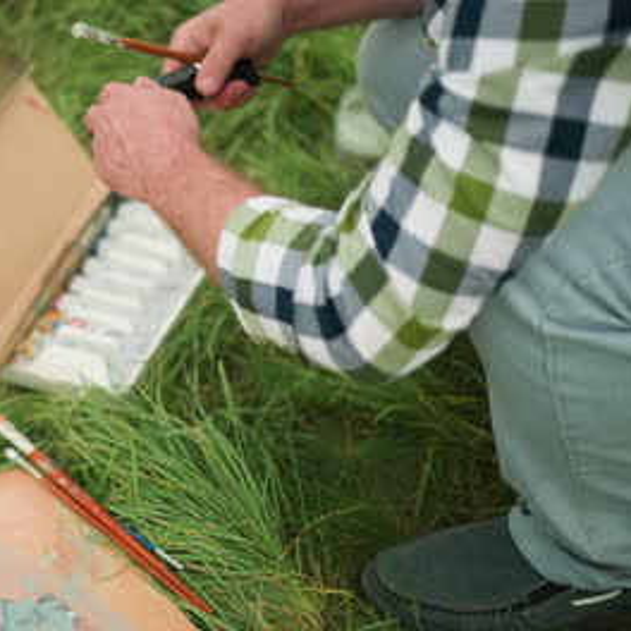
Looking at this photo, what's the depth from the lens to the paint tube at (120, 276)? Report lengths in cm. 164cm
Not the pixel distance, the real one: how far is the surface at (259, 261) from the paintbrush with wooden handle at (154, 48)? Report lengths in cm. 25cm
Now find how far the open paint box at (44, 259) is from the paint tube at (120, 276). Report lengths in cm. 9cm
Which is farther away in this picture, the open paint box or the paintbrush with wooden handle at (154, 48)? the open paint box
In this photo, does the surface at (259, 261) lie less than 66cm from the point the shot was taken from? no
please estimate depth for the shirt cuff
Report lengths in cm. 119cm
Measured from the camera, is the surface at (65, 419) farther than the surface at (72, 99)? no
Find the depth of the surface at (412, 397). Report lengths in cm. 157cm
